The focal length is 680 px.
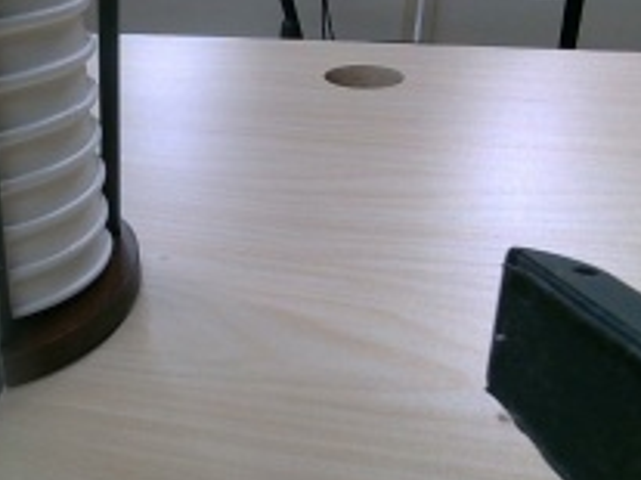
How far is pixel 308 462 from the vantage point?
170 millimetres

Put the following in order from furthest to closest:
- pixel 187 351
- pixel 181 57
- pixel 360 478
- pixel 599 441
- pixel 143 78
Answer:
pixel 181 57 → pixel 143 78 → pixel 187 351 → pixel 360 478 → pixel 599 441

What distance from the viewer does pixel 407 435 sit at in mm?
181

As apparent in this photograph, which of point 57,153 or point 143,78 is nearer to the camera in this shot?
point 57,153

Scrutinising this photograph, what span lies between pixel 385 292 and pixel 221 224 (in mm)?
75

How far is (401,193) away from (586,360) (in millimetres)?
217

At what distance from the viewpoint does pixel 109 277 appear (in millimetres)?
210

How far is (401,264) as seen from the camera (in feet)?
0.828

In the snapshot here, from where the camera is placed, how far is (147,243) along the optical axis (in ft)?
0.839

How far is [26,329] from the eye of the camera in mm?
185

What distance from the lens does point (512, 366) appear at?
102 mm

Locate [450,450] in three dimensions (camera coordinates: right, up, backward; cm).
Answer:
(3.1, -5.3, -17.7)

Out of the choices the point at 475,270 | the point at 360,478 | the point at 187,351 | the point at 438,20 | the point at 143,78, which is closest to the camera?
the point at 360,478

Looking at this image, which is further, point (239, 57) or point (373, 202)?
point (239, 57)

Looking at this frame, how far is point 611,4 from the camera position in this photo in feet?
4.842

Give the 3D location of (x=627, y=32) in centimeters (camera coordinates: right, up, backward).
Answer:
(60.4, 41.9, -150.0)

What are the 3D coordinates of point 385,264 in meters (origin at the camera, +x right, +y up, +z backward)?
(0.022, -0.009, -0.252)

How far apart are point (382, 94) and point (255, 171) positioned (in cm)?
13.0

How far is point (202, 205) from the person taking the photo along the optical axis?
0.283m

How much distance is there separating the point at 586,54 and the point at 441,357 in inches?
14.02

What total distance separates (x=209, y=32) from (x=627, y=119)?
1372mm

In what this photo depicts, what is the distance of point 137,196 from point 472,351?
15.4 cm

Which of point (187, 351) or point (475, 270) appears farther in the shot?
point (475, 270)
